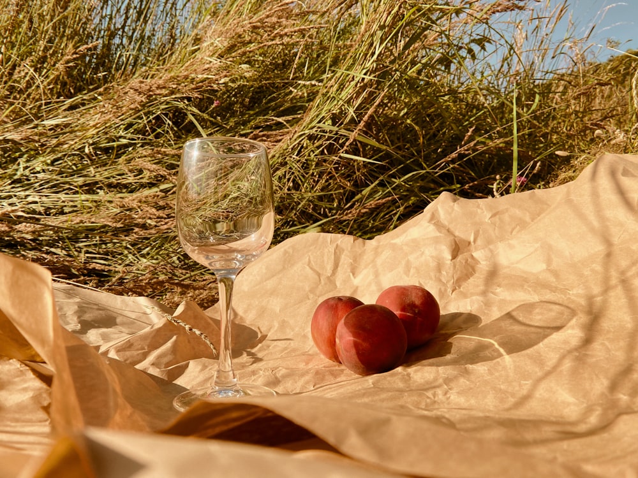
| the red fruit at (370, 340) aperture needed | 57 mm. |
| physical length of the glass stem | 90 mm. |
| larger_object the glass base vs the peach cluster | The peach cluster. |
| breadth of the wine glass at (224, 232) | 73 mm. |
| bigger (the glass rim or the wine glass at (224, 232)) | The wine glass. |
